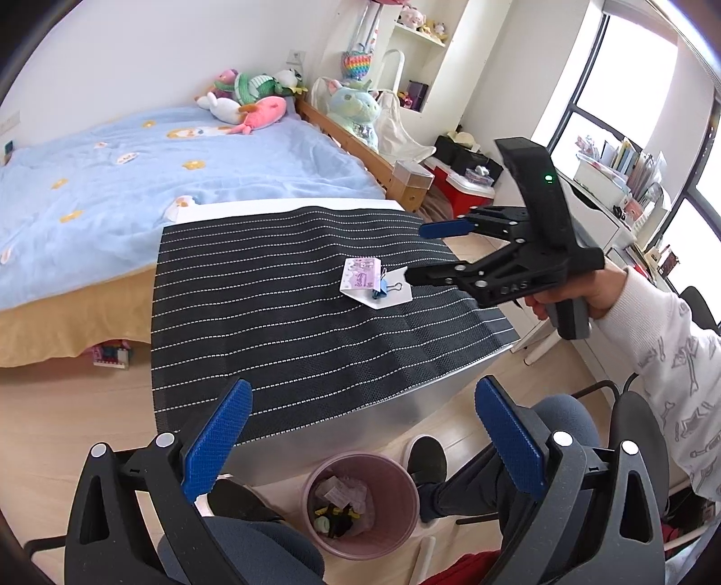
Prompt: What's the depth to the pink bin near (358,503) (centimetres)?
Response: about 50.9 cm

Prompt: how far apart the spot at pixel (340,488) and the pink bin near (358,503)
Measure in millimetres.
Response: about 56 mm

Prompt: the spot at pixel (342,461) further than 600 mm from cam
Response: no

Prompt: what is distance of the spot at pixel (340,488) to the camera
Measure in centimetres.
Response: about 51.6 cm

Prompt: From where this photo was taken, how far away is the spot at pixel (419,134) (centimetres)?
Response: about 144.2 cm

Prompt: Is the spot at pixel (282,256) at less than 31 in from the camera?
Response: yes

